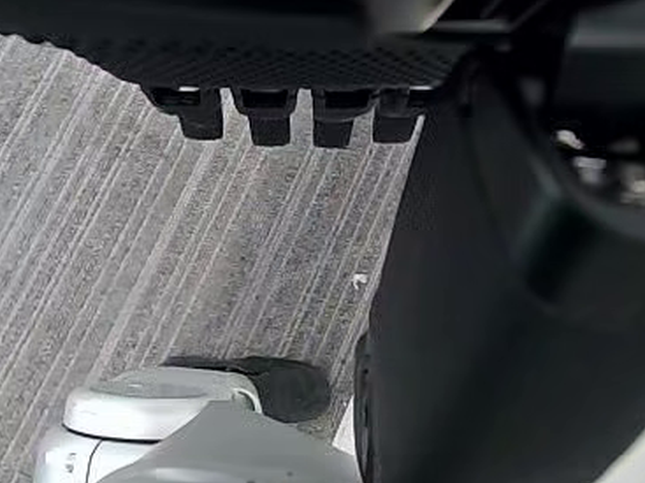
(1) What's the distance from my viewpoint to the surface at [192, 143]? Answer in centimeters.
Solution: Around 61.0 cm.
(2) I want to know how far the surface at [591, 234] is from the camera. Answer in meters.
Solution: About 0.040 m.
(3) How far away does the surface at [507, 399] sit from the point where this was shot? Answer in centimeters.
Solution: Maybe 5.0 cm.
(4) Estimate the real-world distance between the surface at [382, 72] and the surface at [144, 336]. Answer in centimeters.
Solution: They're about 57.5 cm apart.
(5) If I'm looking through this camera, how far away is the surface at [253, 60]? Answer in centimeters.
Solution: Roughly 5.9 cm from the viewpoint.
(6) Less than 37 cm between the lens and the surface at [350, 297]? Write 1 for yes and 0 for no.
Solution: 0
